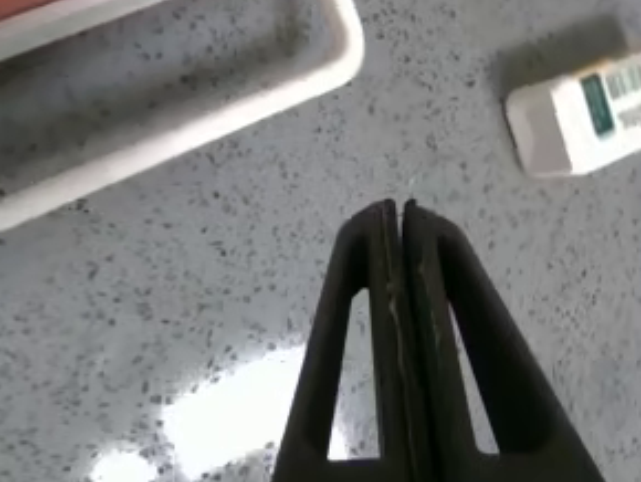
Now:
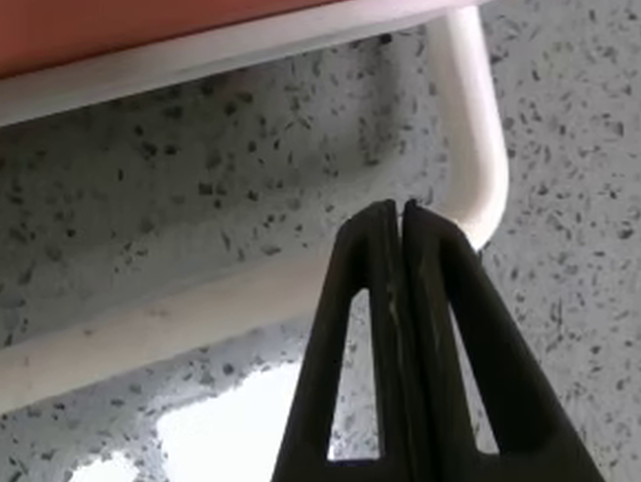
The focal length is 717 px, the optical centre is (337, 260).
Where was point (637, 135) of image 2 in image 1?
[466, 16]
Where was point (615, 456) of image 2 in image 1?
[491, 239]
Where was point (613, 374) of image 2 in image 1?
[479, 182]
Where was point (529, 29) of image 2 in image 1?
out of view
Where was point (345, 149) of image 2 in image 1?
[269, 44]
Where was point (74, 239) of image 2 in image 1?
[106, 117]
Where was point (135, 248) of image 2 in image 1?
[146, 120]
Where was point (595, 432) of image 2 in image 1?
[474, 225]
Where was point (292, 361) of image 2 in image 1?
[257, 186]
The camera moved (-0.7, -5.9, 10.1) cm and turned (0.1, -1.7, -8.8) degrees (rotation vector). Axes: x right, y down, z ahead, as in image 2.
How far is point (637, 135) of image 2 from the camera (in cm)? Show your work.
Match in image 1: (466, 16)
Lens distortion: small
Corrected for the turn = (466, 16) rotated by (-0.1, 1.7, 8.8) degrees = (524, 40)
Shift in x = 524 - 637 = -113 px
Pixels from centre = 524 - 337 = 187 px
Depth = (focal length * move right - pixels from centre * move ahead) / shift = (717 * (-0.7) - 187 * 10.1) / (-113) = (-501.9 - 1888.7) / (-113) = -2390.6 / (-113) = 21.2 cm
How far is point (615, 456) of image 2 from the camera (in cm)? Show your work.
Match in image 1: (491, 239)
Lens distortion: small
Corrected for the turn = (491, 239) rotated by (-0.1, 1.7, 8.8) degrees = (515, 266)
Shift in y = 266 - 456 = -190 px
Pixels from centre = 266 - 260 = 6 px
Depth = (focal length * move down - pixels from centre * move ahead) / shift = (717 * (-5.9) - 6 * 10.1) / (-190) = (-4230.3 - 60.6) / (-190) = -4290.9 / (-190) = 22.6 cm
